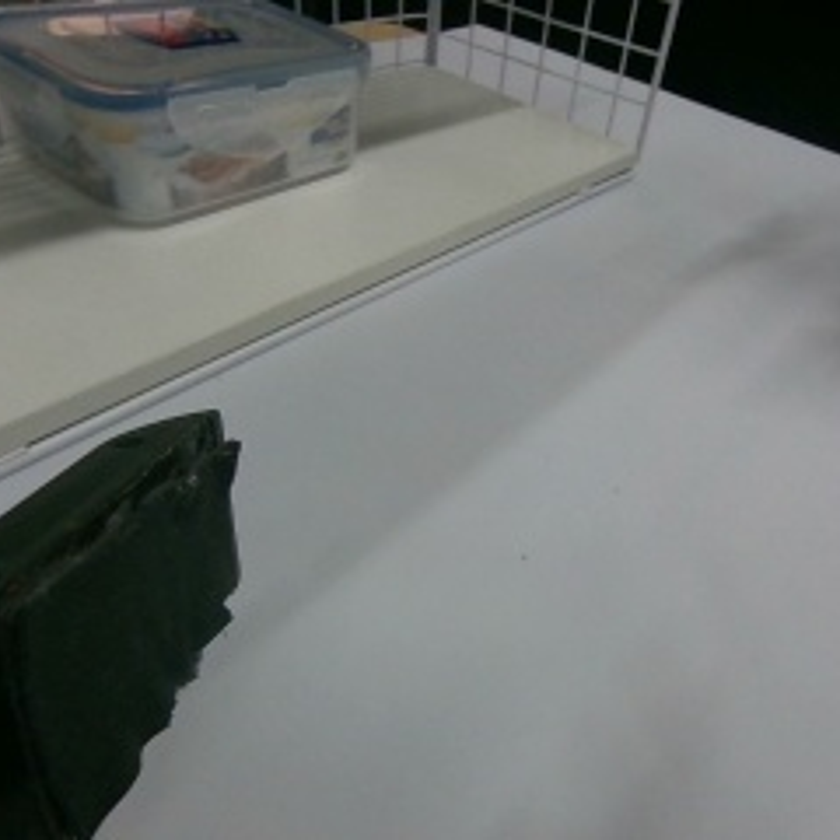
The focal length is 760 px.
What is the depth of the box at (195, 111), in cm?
27.0
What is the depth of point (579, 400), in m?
0.260
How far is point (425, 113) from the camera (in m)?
0.407
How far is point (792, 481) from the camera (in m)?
0.246
